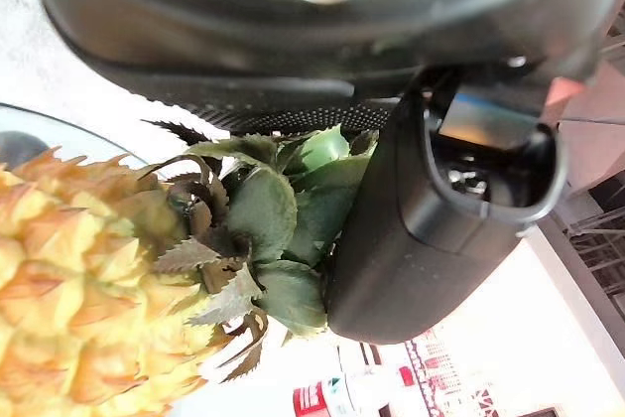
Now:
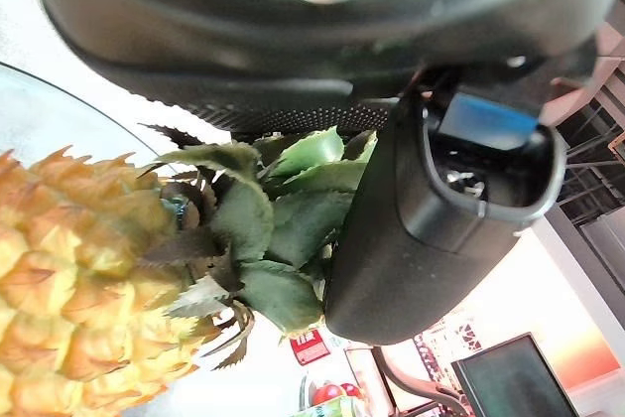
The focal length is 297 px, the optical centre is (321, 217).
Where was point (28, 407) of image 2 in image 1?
moved
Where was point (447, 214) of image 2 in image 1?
on the gripper
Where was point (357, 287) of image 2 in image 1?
on the gripper
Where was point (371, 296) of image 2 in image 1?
on the gripper
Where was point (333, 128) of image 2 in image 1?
on the gripper
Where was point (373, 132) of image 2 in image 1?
on the gripper
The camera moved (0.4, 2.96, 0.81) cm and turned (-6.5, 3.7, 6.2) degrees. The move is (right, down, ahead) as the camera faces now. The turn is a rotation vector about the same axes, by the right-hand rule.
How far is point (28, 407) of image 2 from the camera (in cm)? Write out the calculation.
In image 1: it moved, so can't triangulate
Depth by eye ≈ 6.9 cm
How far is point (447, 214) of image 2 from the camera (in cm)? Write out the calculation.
In image 1: it moves with the camera, so can't triangulate
Depth by eye ≈ 4.9 cm
